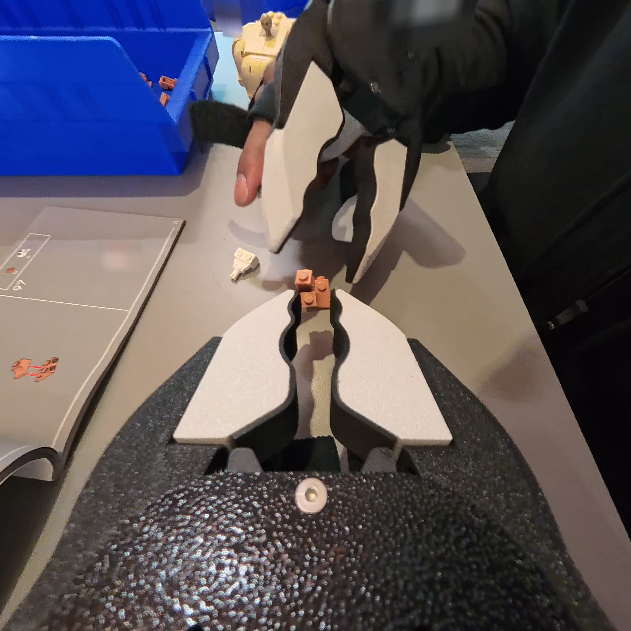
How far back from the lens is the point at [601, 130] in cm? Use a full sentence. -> The photo places the point at [601, 130] at a depth of 16.1cm.
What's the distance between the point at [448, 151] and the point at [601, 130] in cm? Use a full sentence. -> The point at [448, 151] and the point at [601, 130] are 15.1cm apart.
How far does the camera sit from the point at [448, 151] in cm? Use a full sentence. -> The z-distance from the camera to the point at [448, 151] is 29.3cm.
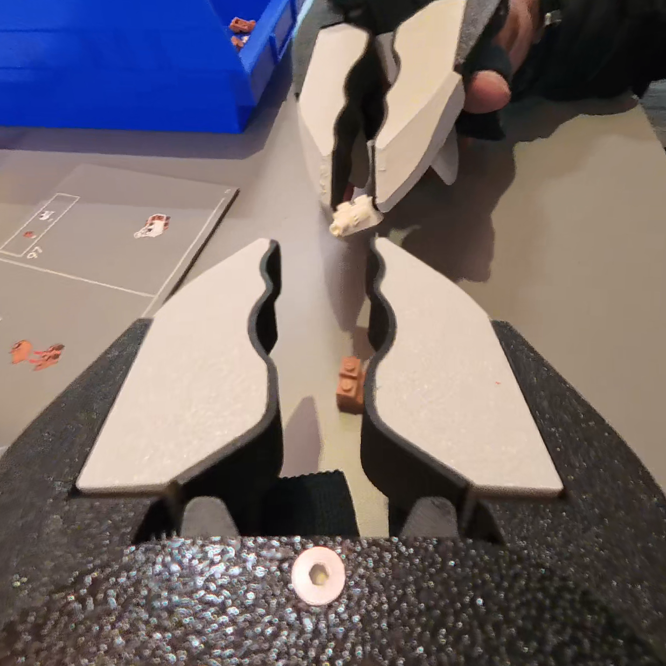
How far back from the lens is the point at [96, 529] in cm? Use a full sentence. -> The photo places the point at [96, 529] at a depth of 6.0cm.
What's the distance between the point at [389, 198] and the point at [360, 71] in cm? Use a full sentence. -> The point at [389, 198] and the point at [360, 71] are 6.7cm apart.
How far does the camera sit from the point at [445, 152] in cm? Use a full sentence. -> The z-distance from the camera to the point at [445, 152] is 17.9cm.
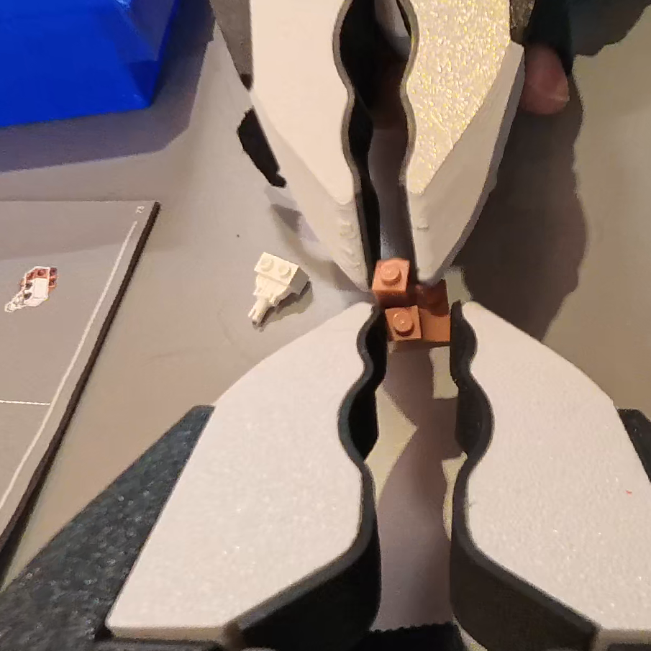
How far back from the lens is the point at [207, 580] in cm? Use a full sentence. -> The photo places the point at [207, 580] at a depth of 6.9cm.
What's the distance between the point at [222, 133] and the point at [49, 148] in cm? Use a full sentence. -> The point at [222, 133] and the point at [49, 148] are 8.5cm apart.
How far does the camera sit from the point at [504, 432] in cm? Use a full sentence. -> The z-distance from the camera to the point at [504, 432] is 8.5cm.
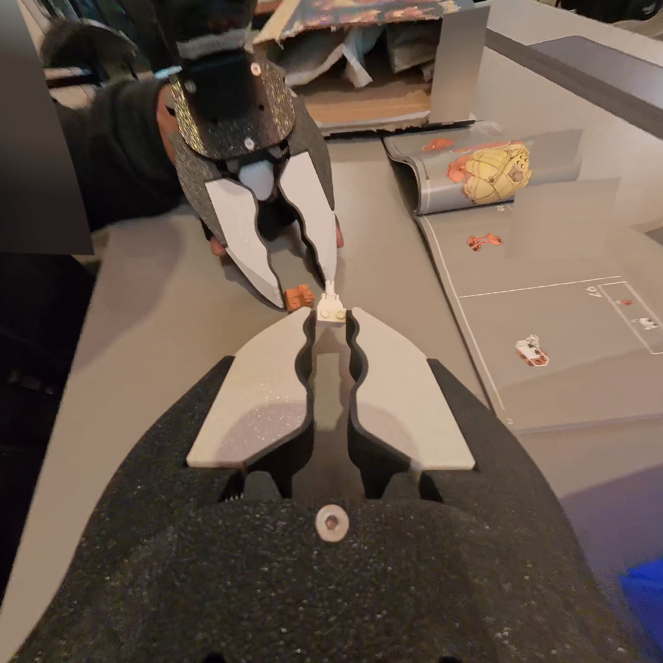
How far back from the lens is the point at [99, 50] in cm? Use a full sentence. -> The photo places the point at [99, 50] at a depth of 37.6cm.
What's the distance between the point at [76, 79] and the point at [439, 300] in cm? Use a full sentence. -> The point at [76, 79] and the point at [439, 300] are 59.4cm apart.
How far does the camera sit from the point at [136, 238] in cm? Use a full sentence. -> The z-distance from the camera to the point at [136, 238] is 28.3cm.
